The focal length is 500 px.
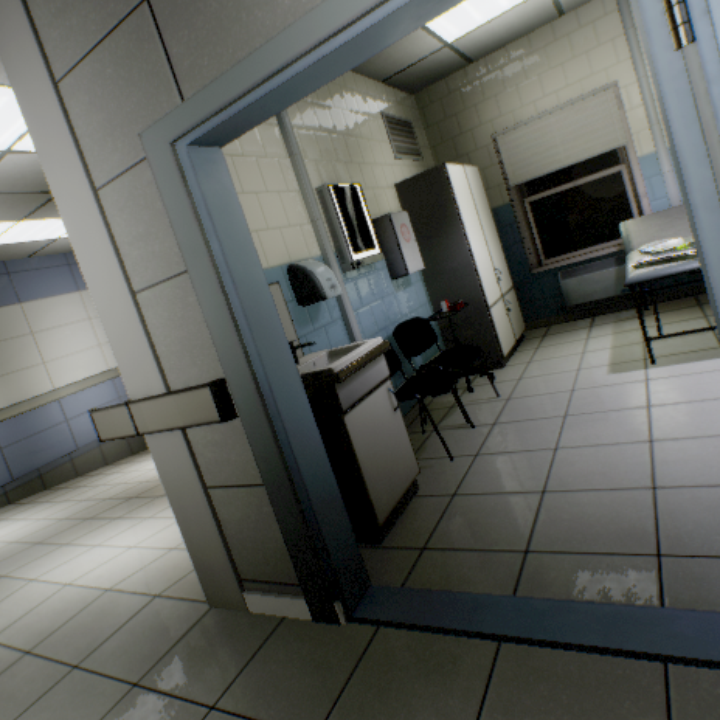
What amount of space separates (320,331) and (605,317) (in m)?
3.86

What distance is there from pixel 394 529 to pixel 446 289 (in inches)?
116

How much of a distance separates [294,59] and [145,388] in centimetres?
161

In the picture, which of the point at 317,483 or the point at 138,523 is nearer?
the point at 317,483

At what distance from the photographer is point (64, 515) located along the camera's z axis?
5461 millimetres

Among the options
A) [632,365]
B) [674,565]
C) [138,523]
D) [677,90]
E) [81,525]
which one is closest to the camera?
[677,90]

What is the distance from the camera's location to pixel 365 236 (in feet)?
13.6

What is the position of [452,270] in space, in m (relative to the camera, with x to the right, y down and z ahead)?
(0.92, -0.92, 5.03)

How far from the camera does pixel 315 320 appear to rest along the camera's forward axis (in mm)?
3495

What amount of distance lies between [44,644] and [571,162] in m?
6.27

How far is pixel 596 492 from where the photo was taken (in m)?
2.55

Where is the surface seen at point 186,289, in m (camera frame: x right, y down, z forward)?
(-0.74, -0.31, 2.06)

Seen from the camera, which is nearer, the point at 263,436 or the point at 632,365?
the point at 263,436

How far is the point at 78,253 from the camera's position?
2292 millimetres

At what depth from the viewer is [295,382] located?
214cm

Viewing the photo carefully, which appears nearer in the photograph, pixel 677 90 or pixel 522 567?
pixel 677 90

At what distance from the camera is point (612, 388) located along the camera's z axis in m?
3.74

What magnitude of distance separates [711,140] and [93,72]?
218 centimetres

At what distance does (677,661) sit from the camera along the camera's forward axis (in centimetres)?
158

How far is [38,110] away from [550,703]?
3.01m

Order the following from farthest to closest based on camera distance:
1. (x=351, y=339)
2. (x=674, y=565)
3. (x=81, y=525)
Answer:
(x=81, y=525) → (x=351, y=339) → (x=674, y=565)

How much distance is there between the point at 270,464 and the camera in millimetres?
2103

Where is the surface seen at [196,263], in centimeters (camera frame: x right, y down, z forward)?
(-67, -40, 196)
